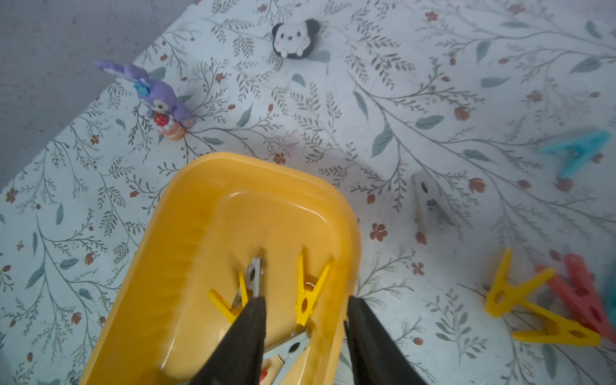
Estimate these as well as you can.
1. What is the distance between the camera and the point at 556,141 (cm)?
~21.2cm
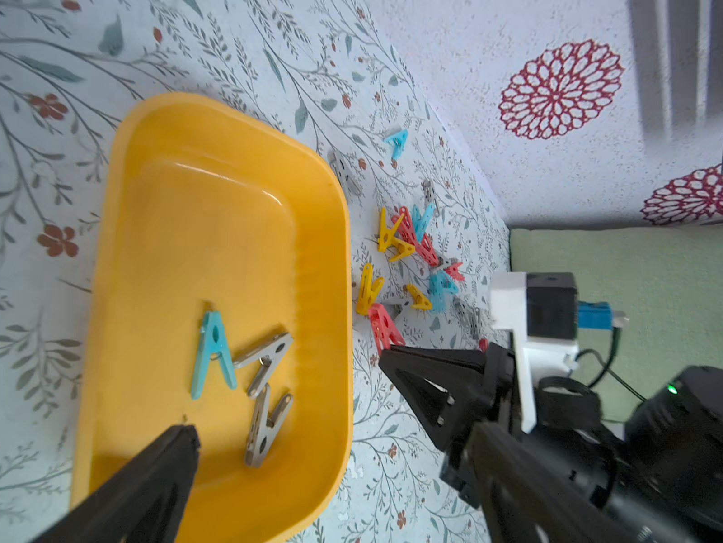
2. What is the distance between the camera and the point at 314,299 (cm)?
~27.1cm
